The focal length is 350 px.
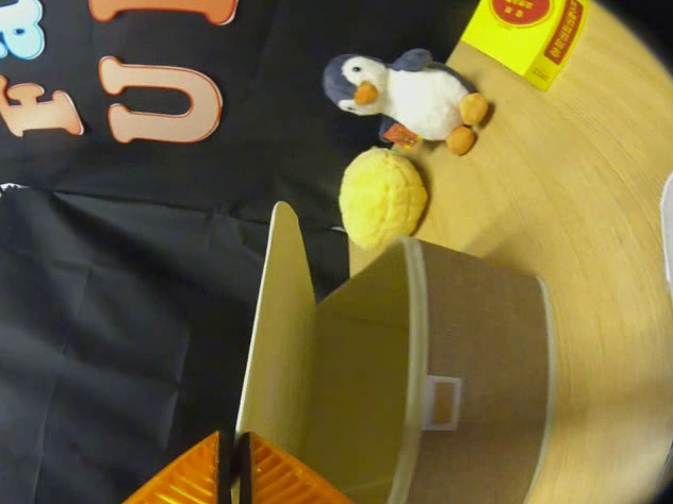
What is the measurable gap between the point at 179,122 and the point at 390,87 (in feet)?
1.887

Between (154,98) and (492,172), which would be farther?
(154,98)

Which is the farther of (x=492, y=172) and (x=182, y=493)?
(x=492, y=172)

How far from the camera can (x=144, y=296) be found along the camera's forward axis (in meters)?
0.869

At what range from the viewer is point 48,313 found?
0.716 meters

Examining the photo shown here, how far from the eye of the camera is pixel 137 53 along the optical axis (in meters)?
0.541

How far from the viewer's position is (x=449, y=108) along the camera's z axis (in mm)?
405

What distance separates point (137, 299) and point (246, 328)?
0.330 meters

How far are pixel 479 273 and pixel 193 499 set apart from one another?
23.6 cm

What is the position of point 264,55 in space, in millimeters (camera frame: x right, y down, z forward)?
(-107, -459, 594)

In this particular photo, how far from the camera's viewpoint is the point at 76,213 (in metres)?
0.908

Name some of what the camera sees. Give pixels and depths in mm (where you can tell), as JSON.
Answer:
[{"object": "storage box", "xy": [477, 372], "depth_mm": 203}, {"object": "worktop", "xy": [562, 181]}, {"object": "yellow plush ball", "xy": [381, 197], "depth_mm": 492}, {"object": "yellow carton", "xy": [525, 19]}, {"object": "toy penguin", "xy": [408, 96], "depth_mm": 410}]

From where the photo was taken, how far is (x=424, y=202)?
0.517 meters

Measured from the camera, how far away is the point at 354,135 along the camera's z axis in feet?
2.640

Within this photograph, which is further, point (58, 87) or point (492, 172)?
point (58, 87)

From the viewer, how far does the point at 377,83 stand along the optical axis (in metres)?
0.404

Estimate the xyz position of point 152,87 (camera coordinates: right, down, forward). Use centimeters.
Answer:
(-37.5, -44.9, 63.5)

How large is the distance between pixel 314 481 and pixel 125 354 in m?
0.889
